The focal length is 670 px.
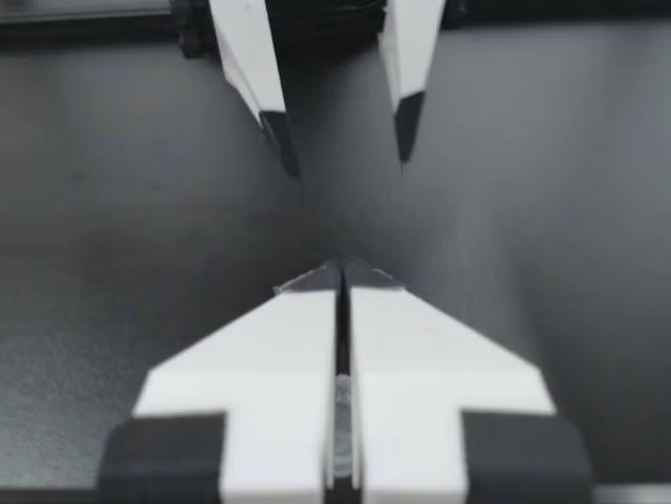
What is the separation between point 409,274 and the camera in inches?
14.82

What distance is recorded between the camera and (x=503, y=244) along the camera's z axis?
0.39 m

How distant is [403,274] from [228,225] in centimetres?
11.1

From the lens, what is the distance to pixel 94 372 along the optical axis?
341 mm

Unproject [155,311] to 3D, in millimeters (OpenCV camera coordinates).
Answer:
(-97, 27, 365)

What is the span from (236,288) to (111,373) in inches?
3.14

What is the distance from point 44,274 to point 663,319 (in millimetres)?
342

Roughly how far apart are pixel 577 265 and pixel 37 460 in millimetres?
297

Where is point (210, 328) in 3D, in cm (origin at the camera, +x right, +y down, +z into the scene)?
(-6.5, 3.5, 35.7)

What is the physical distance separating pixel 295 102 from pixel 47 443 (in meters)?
0.28

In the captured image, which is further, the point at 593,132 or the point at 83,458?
the point at 593,132

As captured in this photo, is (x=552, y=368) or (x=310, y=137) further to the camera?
(x=310, y=137)

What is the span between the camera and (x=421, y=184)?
0.42 metres

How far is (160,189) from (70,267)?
0.249ft

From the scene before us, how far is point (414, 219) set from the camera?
0.40 meters

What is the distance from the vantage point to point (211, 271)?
382mm

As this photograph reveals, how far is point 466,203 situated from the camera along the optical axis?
41.1cm

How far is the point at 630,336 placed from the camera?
0.34 metres

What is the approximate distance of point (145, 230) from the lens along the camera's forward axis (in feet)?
1.33

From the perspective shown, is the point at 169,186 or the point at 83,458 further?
the point at 169,186

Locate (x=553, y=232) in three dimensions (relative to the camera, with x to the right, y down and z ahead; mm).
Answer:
(130, -17, 392)
